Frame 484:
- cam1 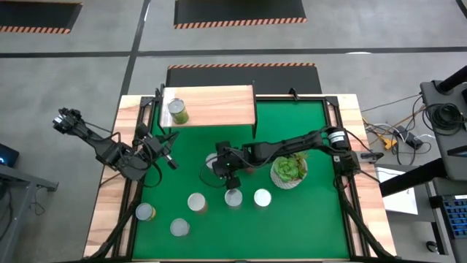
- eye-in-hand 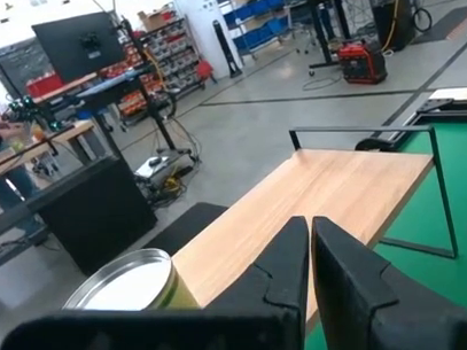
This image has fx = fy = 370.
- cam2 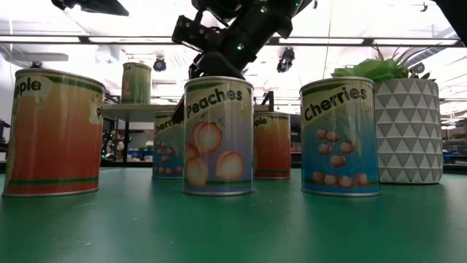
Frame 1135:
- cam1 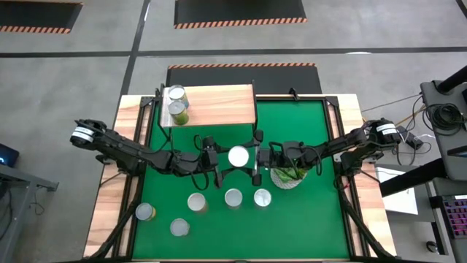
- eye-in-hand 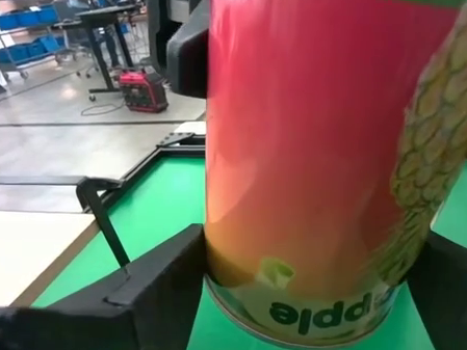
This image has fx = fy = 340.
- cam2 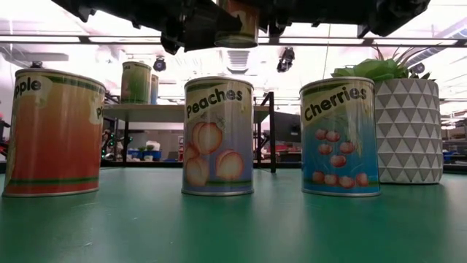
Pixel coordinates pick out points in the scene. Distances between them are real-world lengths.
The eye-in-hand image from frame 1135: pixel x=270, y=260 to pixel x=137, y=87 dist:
3.8 metres
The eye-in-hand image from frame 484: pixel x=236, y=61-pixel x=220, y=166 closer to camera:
pixel x=220, y=166
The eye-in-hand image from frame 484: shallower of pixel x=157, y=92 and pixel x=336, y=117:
pixel x=336, y=117
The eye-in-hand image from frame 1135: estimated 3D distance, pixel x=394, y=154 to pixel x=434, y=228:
0.4 metres
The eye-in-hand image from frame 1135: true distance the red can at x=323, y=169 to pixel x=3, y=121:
5.0 metres
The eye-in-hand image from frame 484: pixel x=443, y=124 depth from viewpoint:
0.7 metres
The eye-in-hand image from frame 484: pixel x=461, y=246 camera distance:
0.4 metres
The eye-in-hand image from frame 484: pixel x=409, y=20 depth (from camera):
4.2 metres
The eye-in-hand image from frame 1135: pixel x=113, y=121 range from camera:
3.6 metres
